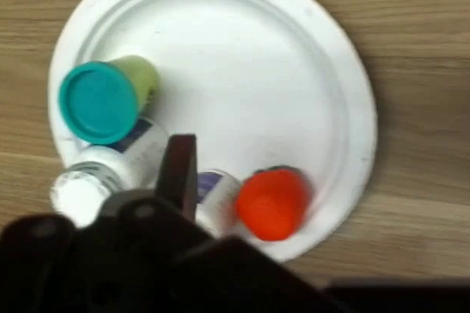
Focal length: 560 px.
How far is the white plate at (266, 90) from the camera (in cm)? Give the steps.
Actual span ≈ 21.3 cm
Edges: (66, 23), (372, 159)
Span in the image = √((372 − 66)² + (159 − 23)²) = 335 px
Depth = focal length × actual span ÷ span in the image = 560 × 21.3 ÷ 335 = 35.6 cm
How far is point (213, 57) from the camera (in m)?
0.366
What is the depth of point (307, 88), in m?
0.356
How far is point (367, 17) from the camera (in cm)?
33.7
